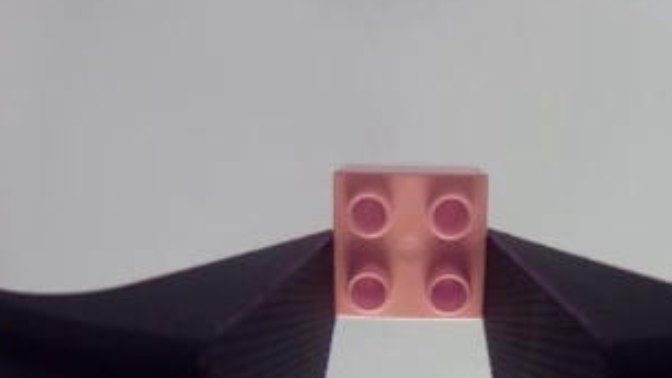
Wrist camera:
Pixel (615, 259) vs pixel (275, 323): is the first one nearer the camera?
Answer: no
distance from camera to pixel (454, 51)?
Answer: 16 centimetres
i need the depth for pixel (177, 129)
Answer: 18 centimetres
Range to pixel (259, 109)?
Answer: 17 centimetres
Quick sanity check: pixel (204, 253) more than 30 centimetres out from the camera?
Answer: no
